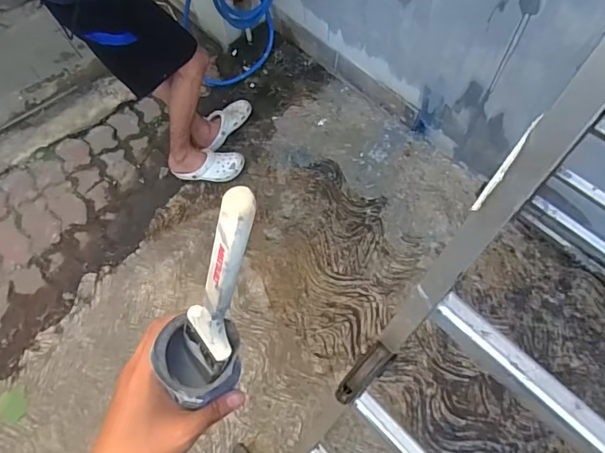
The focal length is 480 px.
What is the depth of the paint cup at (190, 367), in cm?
41.0
